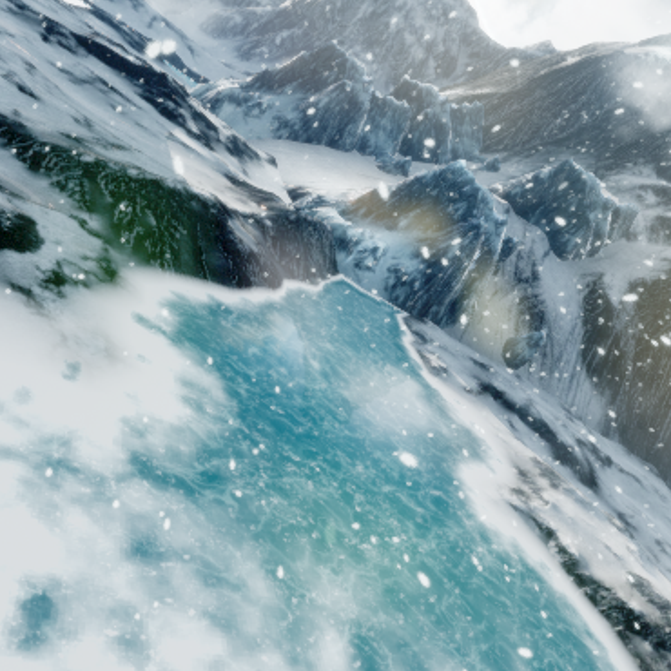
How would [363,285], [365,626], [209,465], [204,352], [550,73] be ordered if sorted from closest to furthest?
[365,626], [209,465], [204,352], [363,285], [550,73]

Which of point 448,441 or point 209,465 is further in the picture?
point 448,441

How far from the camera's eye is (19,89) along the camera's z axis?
503 inches

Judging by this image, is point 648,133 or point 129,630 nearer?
point 129,630

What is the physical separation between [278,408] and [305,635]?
413 centimetres

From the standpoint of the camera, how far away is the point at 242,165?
23.5m

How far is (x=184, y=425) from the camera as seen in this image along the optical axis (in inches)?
300

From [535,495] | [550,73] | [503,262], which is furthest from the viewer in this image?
[550,73]

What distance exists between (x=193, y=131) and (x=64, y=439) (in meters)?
16.9

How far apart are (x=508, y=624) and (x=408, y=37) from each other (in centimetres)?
8065

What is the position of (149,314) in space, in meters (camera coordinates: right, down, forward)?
(-2.77, -0.36, 9.27)

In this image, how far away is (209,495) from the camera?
6.97 meters

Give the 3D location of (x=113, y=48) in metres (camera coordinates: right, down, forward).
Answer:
(-7.98, -10.57, 21.75)

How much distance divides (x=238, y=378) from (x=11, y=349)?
3.58m

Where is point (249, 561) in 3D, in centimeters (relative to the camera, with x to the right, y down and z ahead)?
(-87, 238, 650)

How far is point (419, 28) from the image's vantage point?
7652 centimetres

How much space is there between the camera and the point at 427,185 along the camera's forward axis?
81.3 ft

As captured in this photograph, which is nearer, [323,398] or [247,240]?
[323,398]

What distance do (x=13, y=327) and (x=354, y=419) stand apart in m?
6.15

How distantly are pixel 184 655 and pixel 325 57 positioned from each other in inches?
1385

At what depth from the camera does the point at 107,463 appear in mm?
6379

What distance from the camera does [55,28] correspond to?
19.6 m

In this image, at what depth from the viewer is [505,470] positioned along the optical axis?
44.7 feet
